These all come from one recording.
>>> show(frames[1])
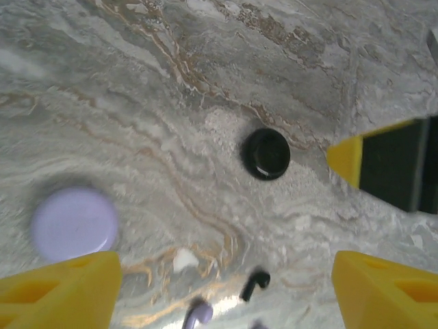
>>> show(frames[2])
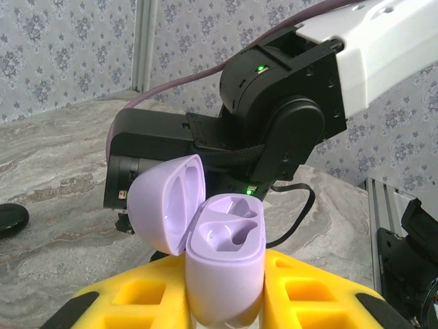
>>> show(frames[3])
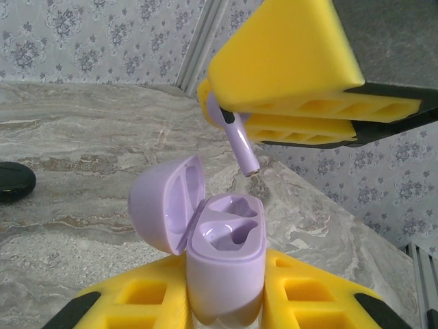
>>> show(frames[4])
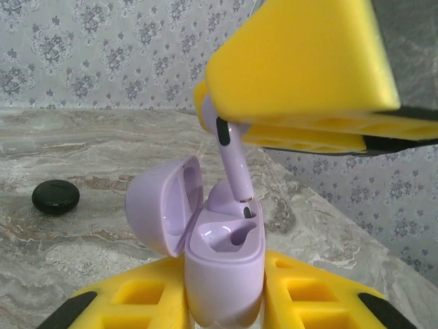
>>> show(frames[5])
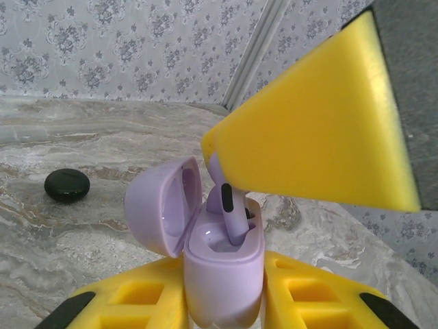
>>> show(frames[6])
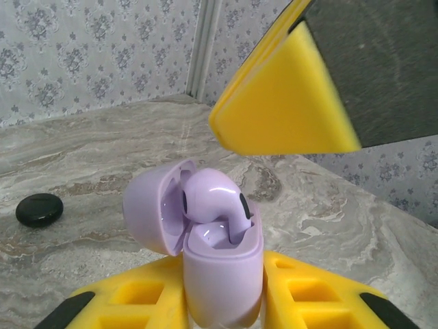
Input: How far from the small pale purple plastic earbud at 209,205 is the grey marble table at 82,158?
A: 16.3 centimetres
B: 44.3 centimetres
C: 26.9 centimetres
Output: B
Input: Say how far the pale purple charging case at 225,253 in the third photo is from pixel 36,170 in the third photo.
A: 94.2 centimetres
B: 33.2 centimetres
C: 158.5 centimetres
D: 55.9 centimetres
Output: B
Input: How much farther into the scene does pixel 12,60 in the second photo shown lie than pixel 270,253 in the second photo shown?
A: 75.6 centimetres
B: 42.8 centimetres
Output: B
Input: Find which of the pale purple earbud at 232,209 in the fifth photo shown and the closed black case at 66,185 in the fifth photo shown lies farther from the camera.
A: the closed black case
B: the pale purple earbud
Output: A
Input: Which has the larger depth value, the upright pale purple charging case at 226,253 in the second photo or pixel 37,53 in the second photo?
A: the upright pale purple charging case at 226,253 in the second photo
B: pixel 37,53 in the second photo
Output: B
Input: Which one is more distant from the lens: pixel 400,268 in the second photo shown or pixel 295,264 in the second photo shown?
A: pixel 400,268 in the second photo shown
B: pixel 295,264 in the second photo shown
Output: A
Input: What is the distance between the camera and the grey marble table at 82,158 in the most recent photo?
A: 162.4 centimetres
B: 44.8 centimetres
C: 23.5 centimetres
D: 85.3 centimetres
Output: B
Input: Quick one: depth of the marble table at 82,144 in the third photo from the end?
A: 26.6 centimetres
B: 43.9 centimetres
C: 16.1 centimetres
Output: B
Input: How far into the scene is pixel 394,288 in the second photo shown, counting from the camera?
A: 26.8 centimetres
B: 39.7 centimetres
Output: B
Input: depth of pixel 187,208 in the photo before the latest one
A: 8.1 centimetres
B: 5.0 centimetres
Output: A
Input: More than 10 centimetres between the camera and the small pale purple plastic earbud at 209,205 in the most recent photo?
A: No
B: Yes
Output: A
